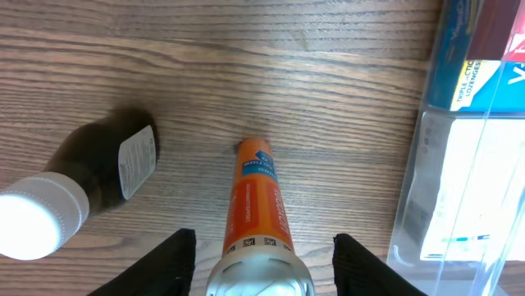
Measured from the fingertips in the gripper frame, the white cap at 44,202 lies 0.08 metres left, 0.01 metres up and 0.01 metres forward.
